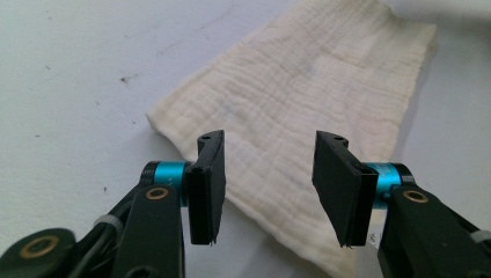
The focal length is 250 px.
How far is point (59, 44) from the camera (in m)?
0.203
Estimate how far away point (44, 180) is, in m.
0.135
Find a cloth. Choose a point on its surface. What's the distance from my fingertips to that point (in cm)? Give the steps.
Where the fingertips would meet: at (267, 155), depth ~ 11.4 cm
Cloth: at (301, 104), depth ~ 18.7 cm
Ahead = object depth - fingertip depth = 18.7 - 11.4 = 7.3 cm
Right of the fingertips ~ 3.2 cm
Down from the fingertips ~ -3.3 cm
Distance = sqrt(ahead**2 + right**2 + down**2) = sqrt(7.3**2 + 3.2**2 + (-3.3)**2) = 8.6 cm
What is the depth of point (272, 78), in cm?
18.5
